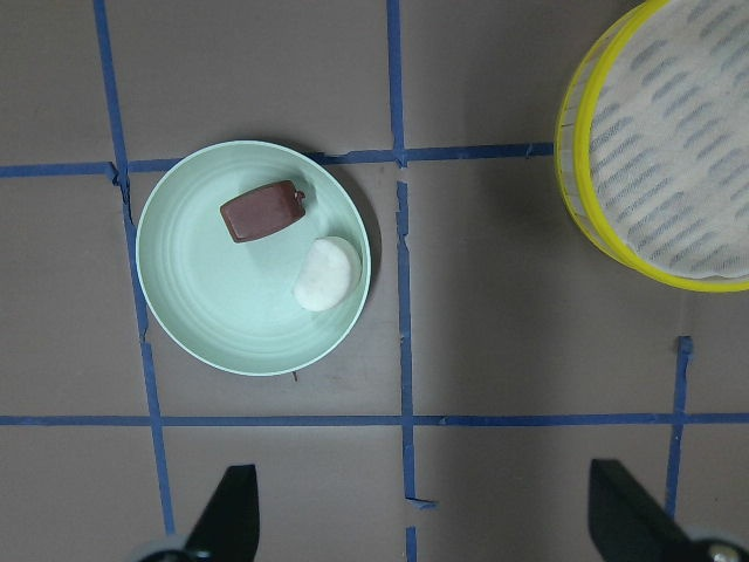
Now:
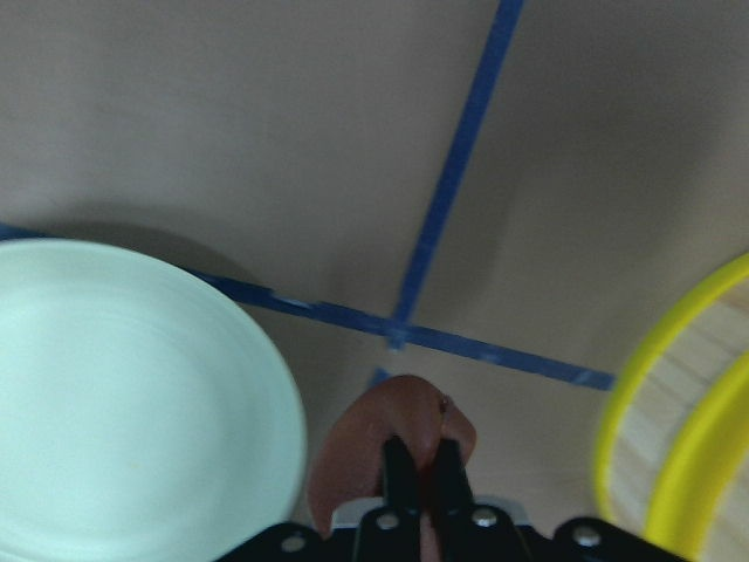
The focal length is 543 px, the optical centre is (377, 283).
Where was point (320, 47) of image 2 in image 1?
[306, 14]
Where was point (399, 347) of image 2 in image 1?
[405, 165]
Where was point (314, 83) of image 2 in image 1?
[309, 33]
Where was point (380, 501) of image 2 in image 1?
on the gripper
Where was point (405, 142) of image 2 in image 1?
[365, 45]
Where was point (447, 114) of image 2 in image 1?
[382, 21]
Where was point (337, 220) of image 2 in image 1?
[344, 101]
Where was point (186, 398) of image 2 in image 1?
[297, 227]
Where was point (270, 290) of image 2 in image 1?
[323, 153]
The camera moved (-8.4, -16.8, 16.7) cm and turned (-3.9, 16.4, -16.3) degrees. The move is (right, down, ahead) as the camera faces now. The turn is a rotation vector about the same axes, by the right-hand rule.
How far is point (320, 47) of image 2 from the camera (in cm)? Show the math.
Same point in image 1: (306, 14)
Lens distortion: small
With the camera's turn undone = (306, 14) rotated by (3.9, -16.4, 16.3) degrees = (229, -86)
Disparity in y = -86 - 47 = -133 px
Pixels from centre = -86 - 283 = -369 px
Depth = (focal length × move down - pixels from centre × move ahead) / disparity = (543 × (-16.8) - (-369) × 16.7) / (-133) = (-9122.4 - (-6162.3)) / (-133) = -2960.1 / (-133) = 22.3 cm
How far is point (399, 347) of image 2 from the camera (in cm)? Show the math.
Same point in image 1: (405, 165)
Lens distortion: small
With the camera's turn undone = (405, 165) rotated by (3.9, -16.4, 16.3) degrees = (288, 114)
Disparity in y = 114 - 347 = -233 px
Pixels from centre = 114 - 283 = -169 px
Depth = (focal length × move down - pixels from centre × move ahead) / disparity = (543 × (-16.8) - (-169) × 16.7) / (-233) = (-9122.4 - (-2822.3)) / (-233) = -6300.1 / (-233) = 27.0 cm
